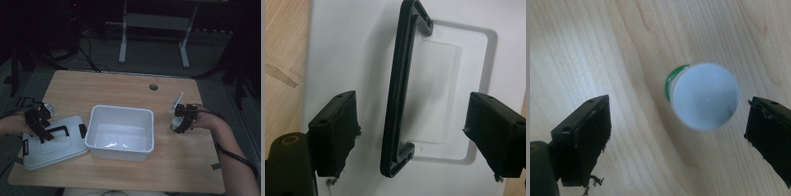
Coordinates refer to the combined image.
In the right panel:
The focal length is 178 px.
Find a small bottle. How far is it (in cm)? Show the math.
Pixel: (704, 96)
Opposite edges: (702, 63), (702, 130)
Size in the image = 130 − 63 = 67 px
True size ≈ 3.9 cm
Distance from the camera = focal length × true size / size in the image = 178 × 3.9 / 67 = 10.4 cm
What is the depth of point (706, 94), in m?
0.102
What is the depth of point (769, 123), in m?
0.080
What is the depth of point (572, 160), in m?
0.066
